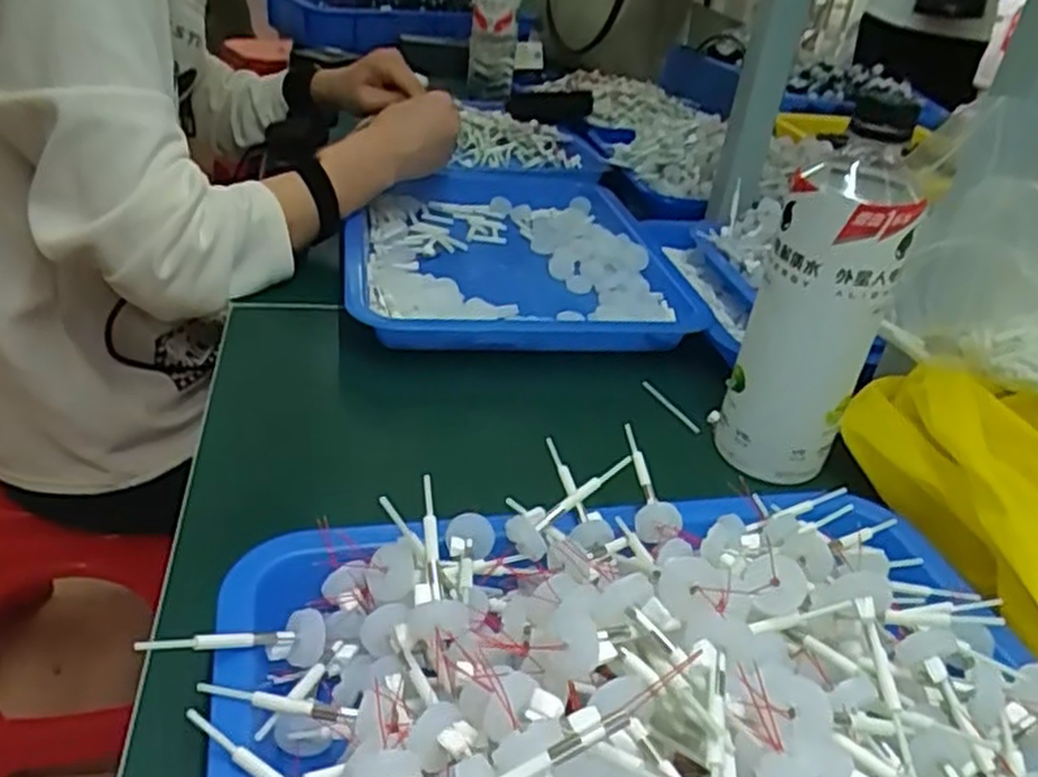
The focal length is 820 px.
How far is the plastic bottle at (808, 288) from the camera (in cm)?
45.3
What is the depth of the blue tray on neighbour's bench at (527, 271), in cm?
70.9
